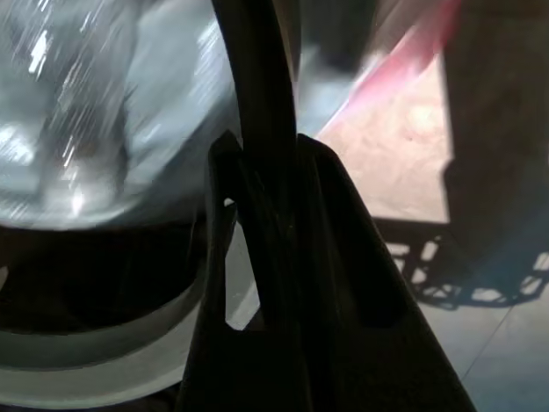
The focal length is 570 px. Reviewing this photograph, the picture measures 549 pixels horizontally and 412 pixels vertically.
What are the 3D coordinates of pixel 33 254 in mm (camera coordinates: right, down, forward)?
(-322, 64, 739)

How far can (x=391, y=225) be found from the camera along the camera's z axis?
2.210 ft

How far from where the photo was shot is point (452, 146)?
57.1 cm

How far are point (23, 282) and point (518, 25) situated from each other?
59.6cm

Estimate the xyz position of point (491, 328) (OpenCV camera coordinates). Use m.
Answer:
(0.307, 0.173, 0.840)

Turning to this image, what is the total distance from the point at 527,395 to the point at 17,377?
100.9cm

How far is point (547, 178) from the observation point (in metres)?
0.595

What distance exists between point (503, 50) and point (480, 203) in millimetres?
201

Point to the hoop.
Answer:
[244, 15]

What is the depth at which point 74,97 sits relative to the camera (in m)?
0.194

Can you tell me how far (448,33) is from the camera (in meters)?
0.471

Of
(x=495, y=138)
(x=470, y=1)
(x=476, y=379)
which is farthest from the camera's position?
(x=476, y=379)

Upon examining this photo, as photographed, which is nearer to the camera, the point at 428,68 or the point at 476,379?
the point at 428,68

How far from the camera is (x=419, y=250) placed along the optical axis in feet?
2.330

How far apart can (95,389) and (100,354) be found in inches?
0.42

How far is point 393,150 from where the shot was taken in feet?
1.908

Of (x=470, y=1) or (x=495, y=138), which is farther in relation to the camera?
(x=495, y=138)

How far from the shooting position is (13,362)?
0.624 feet
